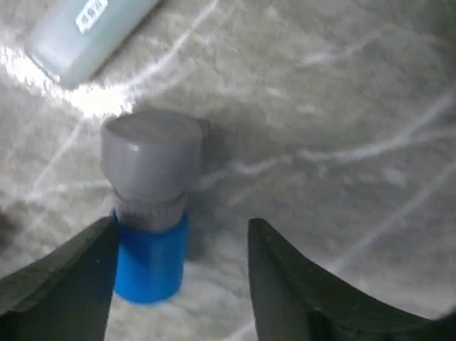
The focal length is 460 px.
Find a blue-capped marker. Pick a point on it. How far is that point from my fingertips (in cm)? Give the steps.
Where the fingertips would meet: pixel (180, 228), depth ~ 14.9 cm
Blue-capped marker: pixel (150, 145), depth ~ 13.1 cm
Ahead = object depth - fingertip depth = 13.1 - 14.9 = -1.8 cm
Right of the fingertips ~ -0.8 cm
Down from the fingertips ~ -2.6 cm
Distance = sqrt(ahead**2 + right**2 + down**2) = sqrt((-1.8)**2 + (-0.8)**2 + (-2.6)**2) = 3.3 cm
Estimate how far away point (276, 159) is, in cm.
16.3
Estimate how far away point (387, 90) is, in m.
0.148
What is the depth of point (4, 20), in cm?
15.8
